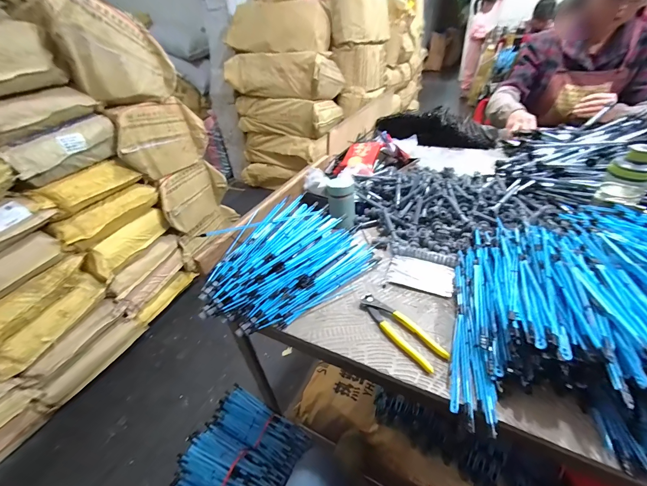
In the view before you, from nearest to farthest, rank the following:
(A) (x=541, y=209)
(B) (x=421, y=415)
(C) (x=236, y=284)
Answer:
(C) (x=236, y=284), (A) (x=541, y=209), (B) (x=421, y=415)

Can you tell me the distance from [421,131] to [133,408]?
148.1 cm

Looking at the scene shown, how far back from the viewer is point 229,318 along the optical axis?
19.84 inches

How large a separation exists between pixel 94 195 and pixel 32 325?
0.51 metres

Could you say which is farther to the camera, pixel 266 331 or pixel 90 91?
pixel 90 91

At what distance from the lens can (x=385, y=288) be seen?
0.56 meters

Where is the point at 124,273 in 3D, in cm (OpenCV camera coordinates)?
(-89.1, 13.7, 129.8)

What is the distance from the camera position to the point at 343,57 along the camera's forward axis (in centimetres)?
205.1

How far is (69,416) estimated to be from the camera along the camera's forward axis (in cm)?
110.3

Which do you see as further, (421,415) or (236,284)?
(421,415)

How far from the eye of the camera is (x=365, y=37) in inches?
77.09

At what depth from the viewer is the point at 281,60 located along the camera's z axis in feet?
6.26

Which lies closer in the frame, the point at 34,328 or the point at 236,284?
the point at 236,284

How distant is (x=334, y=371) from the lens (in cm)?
100.8

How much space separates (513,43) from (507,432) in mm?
2456

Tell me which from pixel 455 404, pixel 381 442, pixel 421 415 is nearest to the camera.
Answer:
pixel 455 404

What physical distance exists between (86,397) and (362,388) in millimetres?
1100

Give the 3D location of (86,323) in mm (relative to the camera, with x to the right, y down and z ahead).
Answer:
(-965, 329, 1180)

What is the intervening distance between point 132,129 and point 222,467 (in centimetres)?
126.3

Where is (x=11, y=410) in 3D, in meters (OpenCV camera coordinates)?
(-1.084, 0.582, 1.011)

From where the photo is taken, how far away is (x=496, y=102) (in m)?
1.06

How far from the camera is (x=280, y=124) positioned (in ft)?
6.91

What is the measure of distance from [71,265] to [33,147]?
0.44m
